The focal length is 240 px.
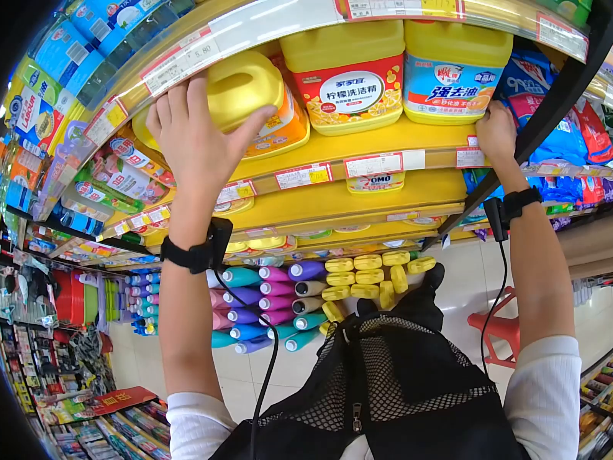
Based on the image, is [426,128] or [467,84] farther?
[426,128]

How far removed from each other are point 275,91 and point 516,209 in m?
0.328

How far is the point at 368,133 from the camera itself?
1.135 ft

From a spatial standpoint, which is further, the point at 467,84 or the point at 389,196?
the point at 389,196

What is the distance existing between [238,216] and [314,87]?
1.725 ft

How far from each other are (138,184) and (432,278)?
1383 millimetres

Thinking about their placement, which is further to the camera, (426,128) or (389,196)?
(389,196)

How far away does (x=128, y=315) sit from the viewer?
143.7 cm

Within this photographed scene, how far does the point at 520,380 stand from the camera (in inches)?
4.93

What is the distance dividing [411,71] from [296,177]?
0.793 feet

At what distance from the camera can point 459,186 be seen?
1.760 feet

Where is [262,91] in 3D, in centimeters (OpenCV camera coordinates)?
(-4.8, -13.8, 20.3)

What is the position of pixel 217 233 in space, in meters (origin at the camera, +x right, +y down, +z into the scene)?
(-0.117, 0.003, 0.293)

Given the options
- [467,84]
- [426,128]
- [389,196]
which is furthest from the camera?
[389,196]

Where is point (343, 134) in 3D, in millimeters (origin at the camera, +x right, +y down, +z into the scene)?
(55, -151, 347)

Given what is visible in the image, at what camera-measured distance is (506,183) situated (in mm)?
234

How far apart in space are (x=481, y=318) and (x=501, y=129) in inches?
52.77

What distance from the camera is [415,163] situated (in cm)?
33.1

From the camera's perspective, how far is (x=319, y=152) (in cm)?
35.8

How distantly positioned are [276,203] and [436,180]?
0.454 meters

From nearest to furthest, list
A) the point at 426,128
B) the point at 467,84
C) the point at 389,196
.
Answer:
1. the point at 467,84
2. the point at 426,128
3. the point at 389,196

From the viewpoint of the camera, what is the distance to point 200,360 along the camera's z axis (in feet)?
0.822

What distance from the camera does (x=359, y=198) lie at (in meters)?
0.604
